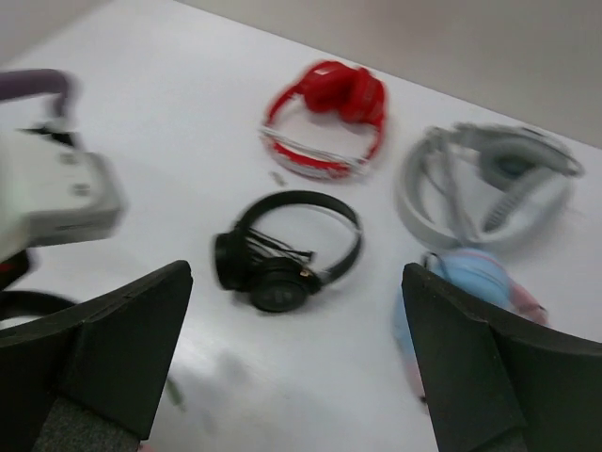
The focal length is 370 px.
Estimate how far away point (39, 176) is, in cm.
16.2
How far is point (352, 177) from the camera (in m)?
0.543
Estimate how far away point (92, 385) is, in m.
0.083
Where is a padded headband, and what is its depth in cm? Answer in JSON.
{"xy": [525, 164], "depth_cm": 48.7}
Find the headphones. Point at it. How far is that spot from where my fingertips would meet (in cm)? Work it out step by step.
Where the fingertips would meet: at (294, 270), depth ~ 14.9 cm
Headphones: at (256, 264), depth ~ 40.7 cm
Ahead = object depth - fingertip depth = 40.7 - 14.9 = 25.8 cm
Right of the fingertips ~ -5.2 cm
Down from the fingertips ~ 2.6 cm
Distance = sqrt(ahead**2 + right**2 + down**2) = sqrt(25.8**2 + (-5.2)**2 + 2.6**2) = 26.4 cm
